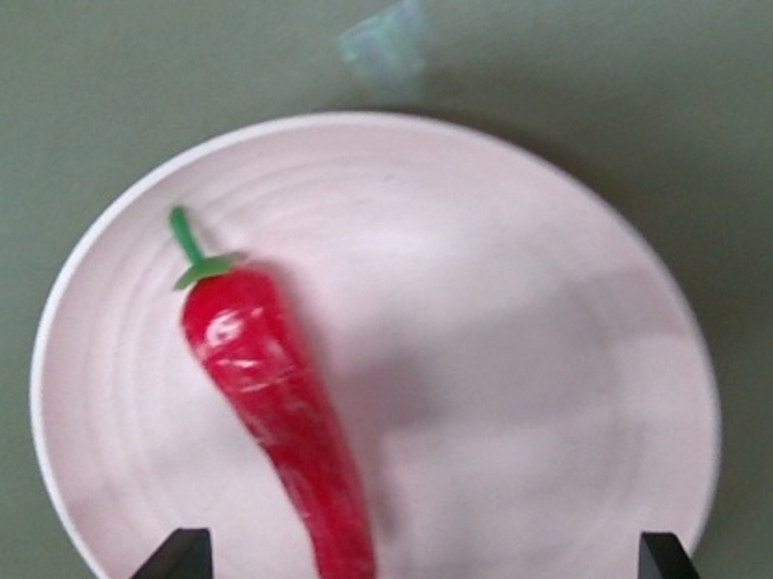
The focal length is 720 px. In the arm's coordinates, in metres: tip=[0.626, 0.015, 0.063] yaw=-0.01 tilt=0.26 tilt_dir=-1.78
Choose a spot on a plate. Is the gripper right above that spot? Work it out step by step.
Plate: pixel (511, 351)
Going straight down, the gripper lands at: (449, 413)
Gap right in the picture ≈ 0.019 m
Gap up in the picture ≈ 0.021 m
Picture right, in the arm's axes = (cos(yaw), sin(yaw)) = (cos(-0.01), sin(-0.01)) = (1.000, -0.010)
Picture up, in the arm's axes = (-sin(yaw), cos(yaw)) = (0.010, 1.000)
Move = gap right · picture right + gap up · picture up = 0.019 · (1.000, -0.010) + 0.021 · (0.010, 1.000) = (0.019, 0.021) m
Target = tip + move = (0.626, 0.015) + (0.019, 0.021) = (0.645, 0.036) m
Distance to move = √(0.019² + 0.021²) = 0.028 m
Lined up (within 0.02 m)? 0.028 ≥ 0.02, so no
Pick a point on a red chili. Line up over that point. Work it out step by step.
Red chili: pixel (248, 342)
Going straight down, the gripper lands at: (449, 413)
Gap right in the picture ≈ -0.055 m
Gap up in the picture ≈ 0.028 m
Picture right, in the arm's axes = (cos(yaw), sin(yaw)) = (cos(-0.01), sin(-0.01)) = (1.000, -0.010)
Picture up, in the arm's axes = (-sin(yaw), cos(yaw)) = (0.010, 1.000)
Move = gap right · picture right + gap up · picture up = -0.055 · (1.000, -0.010) + 0.028 · (0.010, 1.000) = (-0.055, 0.029) m
Target = tip + move = (0.626, 0.015) + (-0.055, 0.029) = (0.571, 0.044) m
Distance to move = √((-0.055)² + 0.029²) = 0.062 m
Lined up before the move (within 0.02 m)? 0.062 ≥ 0.02, so no
